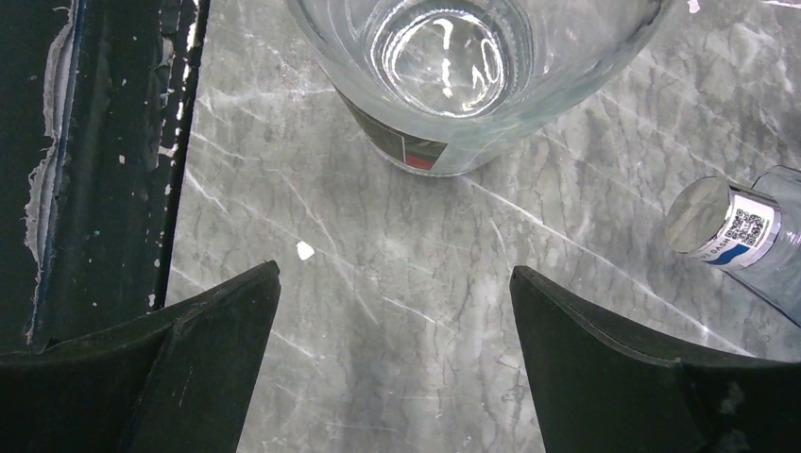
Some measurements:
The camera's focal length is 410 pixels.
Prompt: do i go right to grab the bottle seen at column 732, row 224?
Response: yes

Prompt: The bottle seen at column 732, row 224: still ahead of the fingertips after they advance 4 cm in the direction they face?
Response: no

